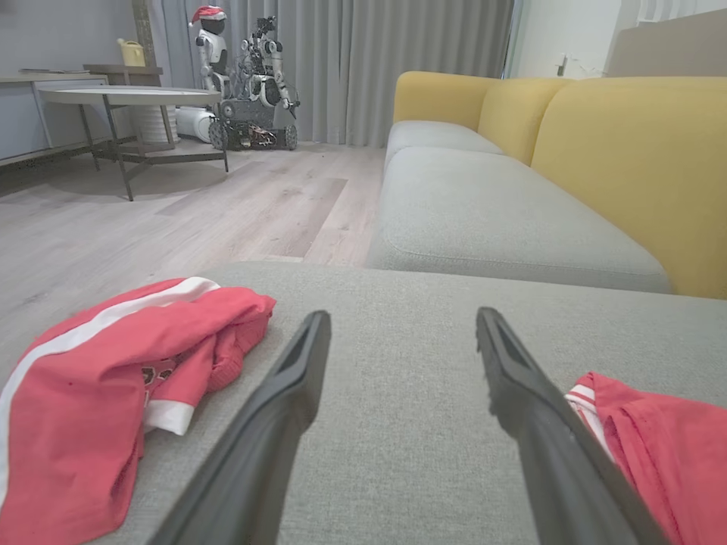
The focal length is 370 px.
Operator: how far between the wooden floor near 105,219 and the round table near 128,99
Robot: 0.57 m.
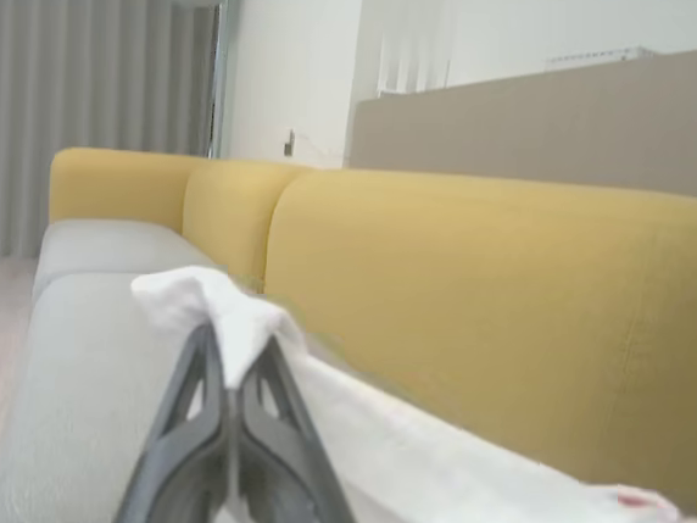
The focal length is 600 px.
Operator: how far between the surface at 606,261 and the yellow backrest near 520,312
Robot: 0.12 m.
